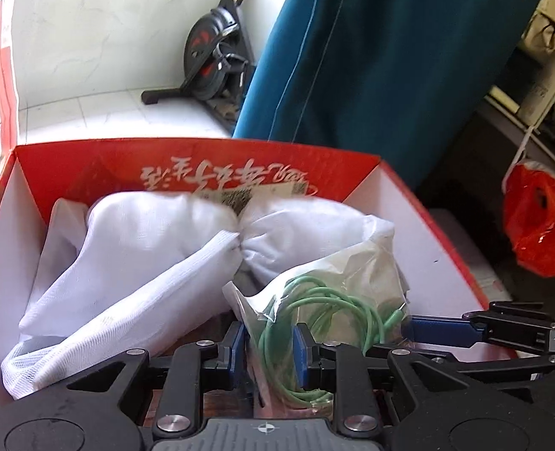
How far is the teal curtain at (379, 53) located from the point at (433, 101)?
1) 51 millimetres
2) 100 millimetres
2)
The point at (341, 79) vs the exercise bike at (209, 66): is the first one nearer the camera?
1) No
2) Yes
2)
Need depth of the point at (495, 232) from the camera.
1) 1667 millimetres
2) 2732 millimetres
3) 621 millimetres
4) 1017 millimetres
3)
how far away is the point at (433, 101) from the camera in this shot
1) 82 millimetres
2) 349 millimetres
3) 169 millimetres
4) 40 millimetres
2)
